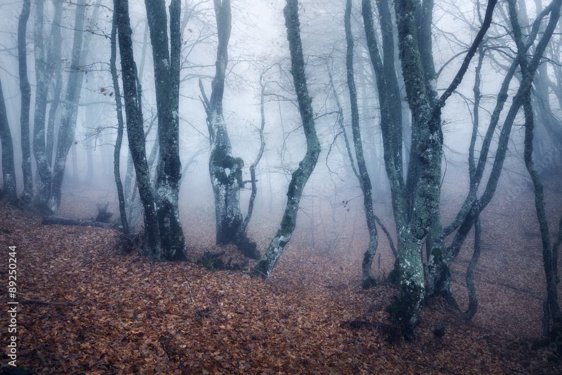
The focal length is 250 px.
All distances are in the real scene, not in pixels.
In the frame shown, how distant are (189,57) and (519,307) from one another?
25807 millimetres

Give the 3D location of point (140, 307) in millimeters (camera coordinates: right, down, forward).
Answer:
(-2562, 2179, 4594)

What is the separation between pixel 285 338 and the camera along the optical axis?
187 inches

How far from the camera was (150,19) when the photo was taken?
743cm

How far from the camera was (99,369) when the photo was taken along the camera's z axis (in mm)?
3180

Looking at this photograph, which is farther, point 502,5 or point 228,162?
point 502,5

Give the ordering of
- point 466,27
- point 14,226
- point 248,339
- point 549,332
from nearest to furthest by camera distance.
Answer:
point 248,339
point 549,332
point 14,226
point 466,27

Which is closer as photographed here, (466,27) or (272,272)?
(272,272)

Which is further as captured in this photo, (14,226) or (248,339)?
(14,226)

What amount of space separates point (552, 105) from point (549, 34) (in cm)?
2141

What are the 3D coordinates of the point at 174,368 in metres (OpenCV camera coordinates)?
(-1.47, 2.49, 3.48)

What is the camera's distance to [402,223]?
7324 mm

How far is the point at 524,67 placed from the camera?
6336 mm

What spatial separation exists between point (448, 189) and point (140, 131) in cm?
1994

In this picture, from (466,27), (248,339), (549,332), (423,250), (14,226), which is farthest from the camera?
(466,27)

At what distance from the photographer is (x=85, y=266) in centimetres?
576

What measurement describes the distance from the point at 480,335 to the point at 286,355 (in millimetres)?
4940

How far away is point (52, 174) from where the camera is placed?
12.2 metres

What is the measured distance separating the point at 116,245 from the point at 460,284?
1168cm

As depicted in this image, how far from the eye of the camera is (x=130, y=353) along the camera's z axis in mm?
3529

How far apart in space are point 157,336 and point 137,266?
2.78 meters

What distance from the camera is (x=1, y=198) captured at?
9.40 meters

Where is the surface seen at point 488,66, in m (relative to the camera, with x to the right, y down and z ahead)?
(16.91, -9.87, 20.61)
